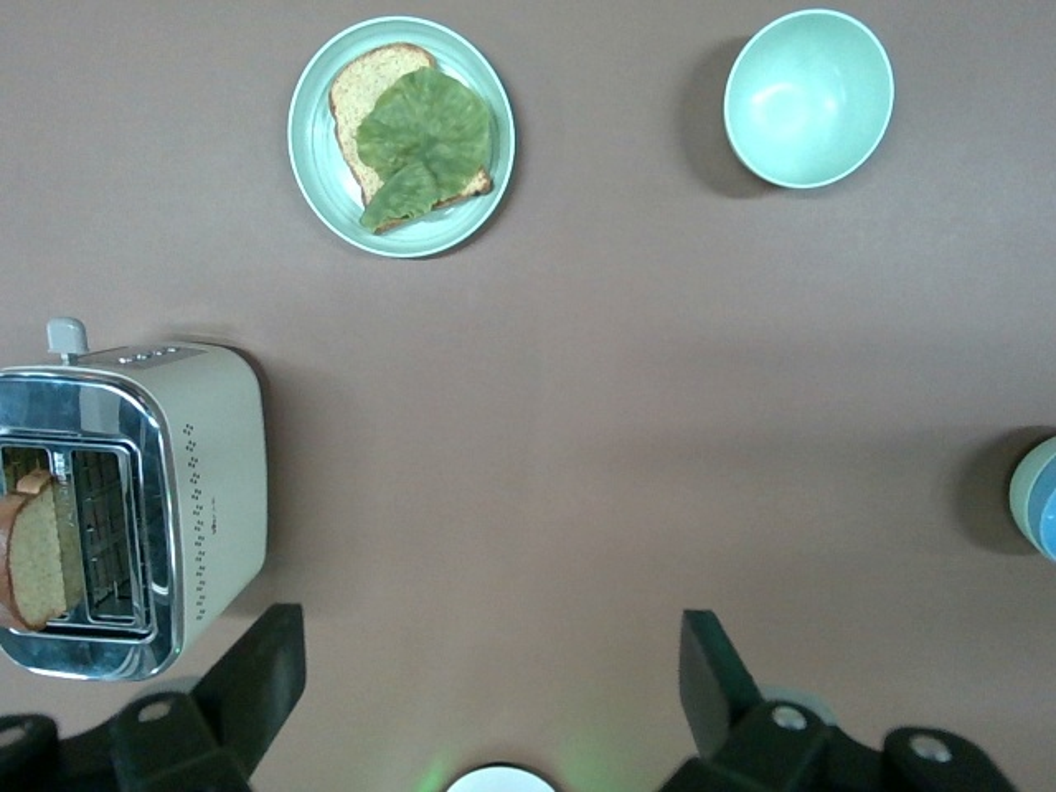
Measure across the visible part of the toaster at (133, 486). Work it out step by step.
True span ≈ 26.6 cm
Edge pixels: (133, 347), (133, 678)
Span in the image = 678 - 347 = 331 px
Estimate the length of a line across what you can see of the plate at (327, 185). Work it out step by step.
True span ≈ 19.8 cm
Edge pixels: (287, 136), (513, 136)
Span in the image = 513 - 287 = 226 px
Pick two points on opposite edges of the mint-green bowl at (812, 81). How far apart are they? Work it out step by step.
True span ≈ 13.4 cm
Edge pixels: (725, 99), (893, 99)
Span in the image = 893 - 725 = 168 px
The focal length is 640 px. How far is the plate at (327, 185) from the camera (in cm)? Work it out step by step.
Depth = focal length * true span / span in the image = 640 * 19.8 / 226 = 56.1 cm
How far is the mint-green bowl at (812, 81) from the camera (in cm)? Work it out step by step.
Depth = focal length * true span / span in the image = 640 * 13.4 / 168 = 51.0 cm
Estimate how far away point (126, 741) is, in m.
0.097
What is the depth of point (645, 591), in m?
0.667
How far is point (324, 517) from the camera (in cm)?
66.0
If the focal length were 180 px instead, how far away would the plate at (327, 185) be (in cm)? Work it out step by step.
Depth = focal length * true span / span in the image = 180 * 19.8 / 226 = 15.8 cm
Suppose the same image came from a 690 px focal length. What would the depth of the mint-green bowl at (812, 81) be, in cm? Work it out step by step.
Depth = focal length * true span / span in the image = 690 * 13.4 / 168 = 55.0 cm
